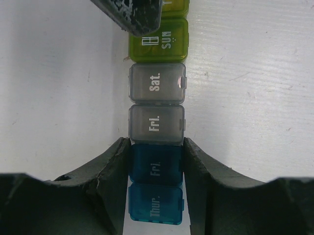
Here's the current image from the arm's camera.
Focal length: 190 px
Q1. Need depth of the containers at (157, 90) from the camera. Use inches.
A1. 5.2 inches

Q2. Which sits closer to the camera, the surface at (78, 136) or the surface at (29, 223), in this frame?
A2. the surface at (29, 223)

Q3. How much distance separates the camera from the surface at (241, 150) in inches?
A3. 5.9 inches

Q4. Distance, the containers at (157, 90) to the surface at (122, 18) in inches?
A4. 2.8 inches

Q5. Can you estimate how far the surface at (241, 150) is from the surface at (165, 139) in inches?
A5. 2.5 inches

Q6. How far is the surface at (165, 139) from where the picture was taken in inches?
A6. 5.2 inches

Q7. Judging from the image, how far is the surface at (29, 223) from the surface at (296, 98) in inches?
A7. 6.7 inches

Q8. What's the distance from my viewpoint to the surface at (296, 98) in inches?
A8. 5.6 inches

